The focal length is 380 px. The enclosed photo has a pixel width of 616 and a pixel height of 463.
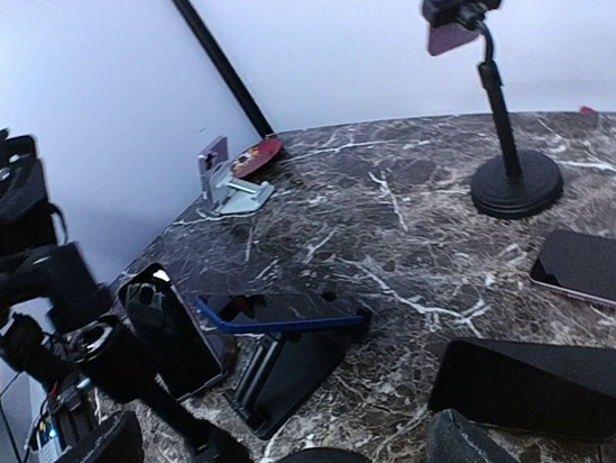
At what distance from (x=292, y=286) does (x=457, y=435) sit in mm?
391

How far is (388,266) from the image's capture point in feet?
1.35

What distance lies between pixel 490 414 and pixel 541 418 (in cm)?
3.8

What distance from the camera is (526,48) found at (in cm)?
46.0

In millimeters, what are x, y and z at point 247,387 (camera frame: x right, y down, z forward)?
(-54, 141, 326)

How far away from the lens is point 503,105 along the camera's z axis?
340 mm

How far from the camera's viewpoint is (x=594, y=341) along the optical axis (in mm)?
232

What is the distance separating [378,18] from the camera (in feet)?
1.94

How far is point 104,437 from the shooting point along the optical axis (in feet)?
0.24

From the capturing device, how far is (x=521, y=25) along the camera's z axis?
44.0 centimetres

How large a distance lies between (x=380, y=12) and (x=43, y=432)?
89.3 cm

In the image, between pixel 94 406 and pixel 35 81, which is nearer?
pixel 94 406

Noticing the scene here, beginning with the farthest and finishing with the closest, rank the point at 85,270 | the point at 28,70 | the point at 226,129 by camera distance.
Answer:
the point at 226,129
the point at 28,70
the point at 85,270

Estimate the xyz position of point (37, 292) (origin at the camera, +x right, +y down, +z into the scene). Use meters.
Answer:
(-0.095, 0.021, 0.112)

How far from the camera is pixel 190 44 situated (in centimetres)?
87.7

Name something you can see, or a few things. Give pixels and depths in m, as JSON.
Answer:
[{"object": "blue-edged phone", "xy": [283, 308], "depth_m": 0.348}]

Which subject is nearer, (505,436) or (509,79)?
(505,436)

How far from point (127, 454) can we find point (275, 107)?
3.117ft
